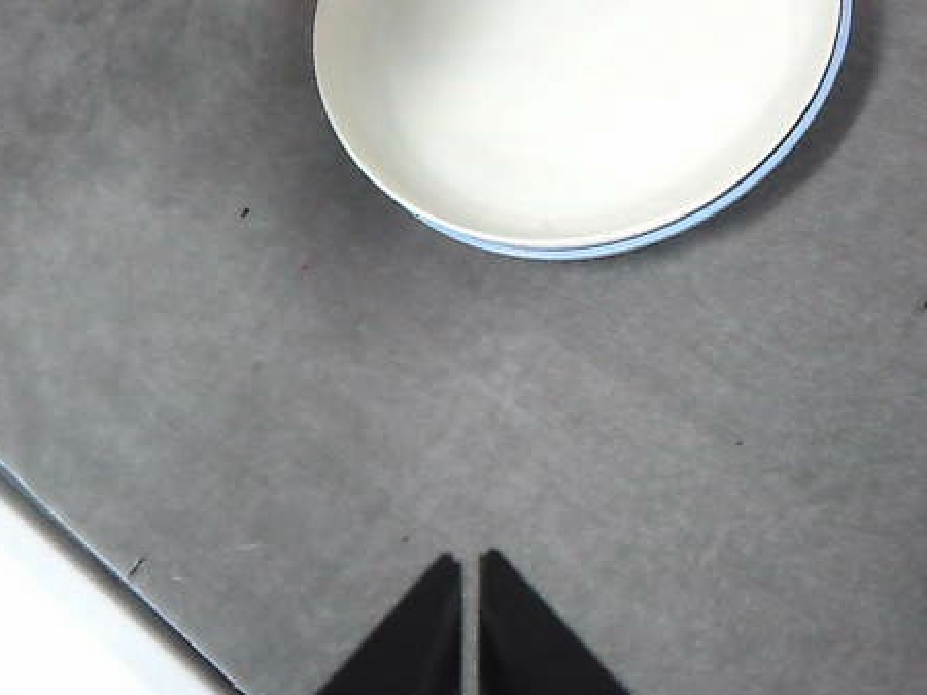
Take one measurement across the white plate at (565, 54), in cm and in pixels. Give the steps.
Physical size ≈ 20.1 cm
Edge pixels: (316, 62), (837, 62)
Apparent size = 837 - 316 = 521 px
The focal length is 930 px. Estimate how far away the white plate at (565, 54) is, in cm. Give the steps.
Depth = focal length × physical size / apparent size = 930 × 20.1 / 521 = 35.9 cm
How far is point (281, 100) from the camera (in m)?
0.431
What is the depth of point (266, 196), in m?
0.416
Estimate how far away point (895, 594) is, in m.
0.299
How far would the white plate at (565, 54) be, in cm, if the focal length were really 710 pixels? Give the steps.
Depth = focal length × physical size / apparent size = 710 × 20.1 / 521 = 27.4 cm
